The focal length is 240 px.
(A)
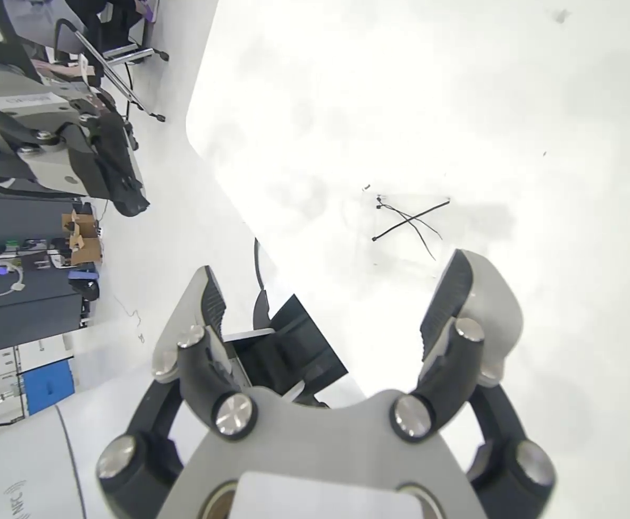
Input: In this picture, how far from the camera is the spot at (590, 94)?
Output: about 16.7cm
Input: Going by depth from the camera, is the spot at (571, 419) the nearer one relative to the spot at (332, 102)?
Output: yes
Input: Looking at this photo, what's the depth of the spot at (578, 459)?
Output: about 20.5cm
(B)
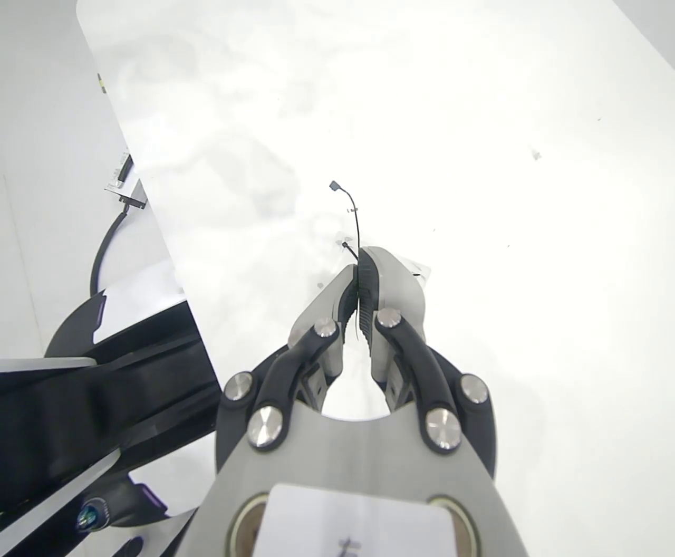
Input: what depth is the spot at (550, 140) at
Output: about 25.9cm
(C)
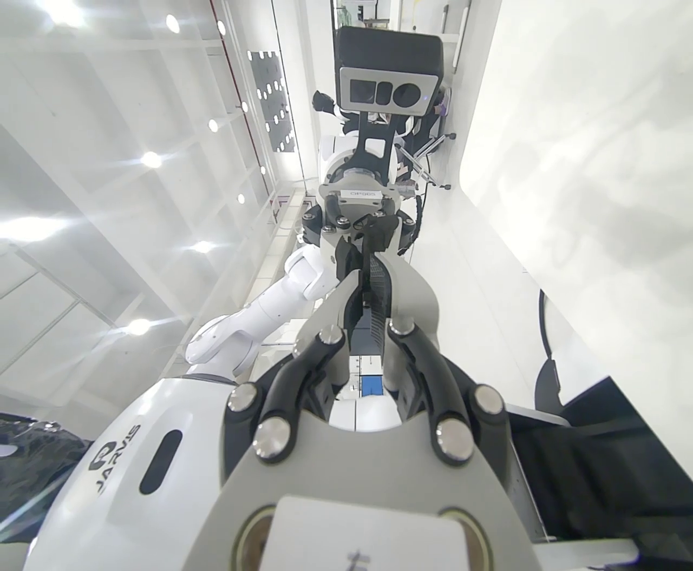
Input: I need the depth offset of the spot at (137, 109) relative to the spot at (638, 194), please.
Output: about 383.0cm
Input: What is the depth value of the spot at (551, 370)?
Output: about 72.1cm
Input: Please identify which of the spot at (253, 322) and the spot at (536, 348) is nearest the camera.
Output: the spot at (253, 322)
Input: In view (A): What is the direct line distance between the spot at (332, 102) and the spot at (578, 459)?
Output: about 46.2cm
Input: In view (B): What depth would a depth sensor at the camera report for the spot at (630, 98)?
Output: about 25.8cm
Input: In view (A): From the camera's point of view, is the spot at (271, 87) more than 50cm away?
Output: no
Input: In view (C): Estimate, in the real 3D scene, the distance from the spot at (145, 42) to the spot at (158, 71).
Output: about 39.1cm
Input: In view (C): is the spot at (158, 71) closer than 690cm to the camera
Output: yes
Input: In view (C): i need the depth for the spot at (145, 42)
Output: about 407.2cm
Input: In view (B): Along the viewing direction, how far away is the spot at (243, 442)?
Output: about 5.6cm
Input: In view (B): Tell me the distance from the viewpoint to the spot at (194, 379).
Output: about 57.4cm
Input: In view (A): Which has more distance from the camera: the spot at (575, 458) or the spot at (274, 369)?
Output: the spot at (274, 369)
